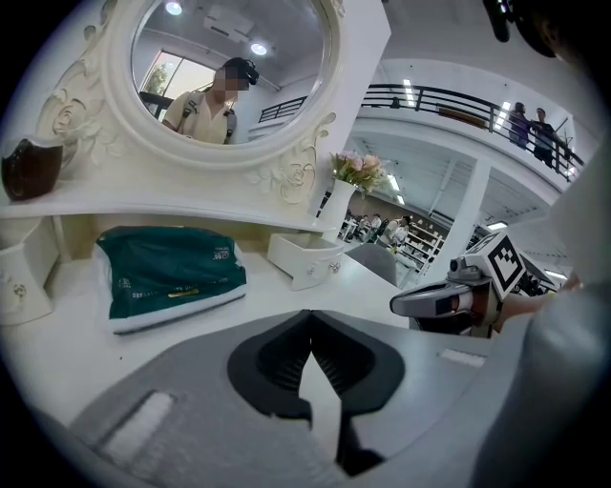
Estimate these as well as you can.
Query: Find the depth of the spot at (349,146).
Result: Around 311.9 centimetres
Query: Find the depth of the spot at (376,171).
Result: Around 42.2 centimetres
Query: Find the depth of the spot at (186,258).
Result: Around 13.1 centimetres
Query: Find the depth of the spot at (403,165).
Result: Around 294.8 centimetres
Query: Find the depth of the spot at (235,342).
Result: Around 5.6 centimetres
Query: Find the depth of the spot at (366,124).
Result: Around 214.0 centimetres
